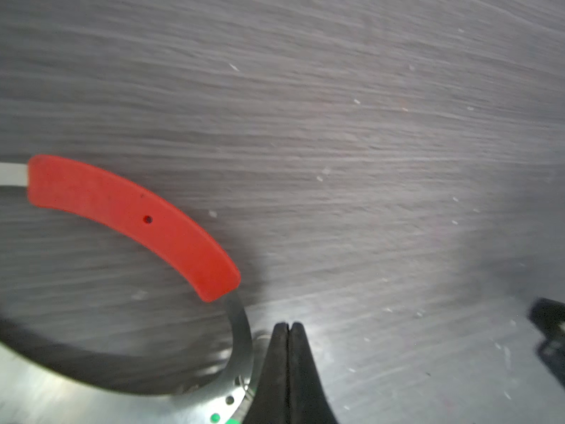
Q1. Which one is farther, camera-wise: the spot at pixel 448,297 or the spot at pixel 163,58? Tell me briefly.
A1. The spot at pixel 448,297 is further away.

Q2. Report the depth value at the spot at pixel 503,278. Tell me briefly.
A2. 17.4 cm.

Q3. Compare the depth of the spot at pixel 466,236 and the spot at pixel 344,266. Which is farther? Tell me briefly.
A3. It would be the spot at pixel 466,236.

